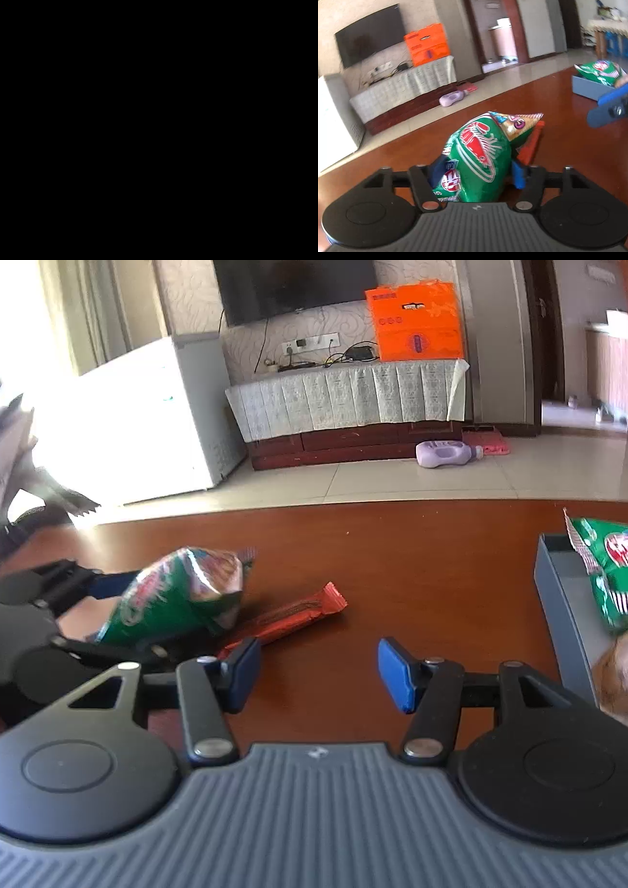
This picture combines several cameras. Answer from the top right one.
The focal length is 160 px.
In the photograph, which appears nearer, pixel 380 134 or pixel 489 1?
pixel 380 134

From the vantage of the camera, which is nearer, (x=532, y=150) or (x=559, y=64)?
(x=532, y=150)

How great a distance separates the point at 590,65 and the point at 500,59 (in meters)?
3.46

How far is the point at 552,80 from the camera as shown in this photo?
1.254 feet

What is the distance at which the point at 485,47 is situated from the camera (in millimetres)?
3282

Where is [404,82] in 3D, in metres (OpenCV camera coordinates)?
(-0.706, -0.438, 1.476)

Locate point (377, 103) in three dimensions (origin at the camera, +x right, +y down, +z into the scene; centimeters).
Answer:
(-100.5, -23.6, 143.2)

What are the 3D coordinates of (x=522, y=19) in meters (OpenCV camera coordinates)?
(0.829, -1.796, 2.123)

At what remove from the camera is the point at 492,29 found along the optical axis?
9.893 ft

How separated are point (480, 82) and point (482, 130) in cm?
207.9

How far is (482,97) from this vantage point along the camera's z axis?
1.59m

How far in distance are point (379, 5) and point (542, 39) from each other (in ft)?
9.12

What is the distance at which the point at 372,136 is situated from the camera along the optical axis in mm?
1511

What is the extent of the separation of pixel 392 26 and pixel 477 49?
120.4 centimetres

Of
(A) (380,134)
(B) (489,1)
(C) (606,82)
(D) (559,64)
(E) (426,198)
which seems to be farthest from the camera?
(B) (489,1)

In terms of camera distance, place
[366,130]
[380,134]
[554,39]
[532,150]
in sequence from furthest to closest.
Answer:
[554,39] > [366,130] > [380,134] > [532,150]

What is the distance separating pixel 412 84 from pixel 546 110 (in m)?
1.52

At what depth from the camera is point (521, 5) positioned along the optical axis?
6.539 ft

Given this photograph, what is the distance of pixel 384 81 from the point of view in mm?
1396

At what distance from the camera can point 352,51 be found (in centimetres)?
130.1

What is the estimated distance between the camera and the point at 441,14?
1625 millimetres

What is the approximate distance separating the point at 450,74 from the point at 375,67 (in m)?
1.00

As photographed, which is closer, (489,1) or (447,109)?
(447,109)
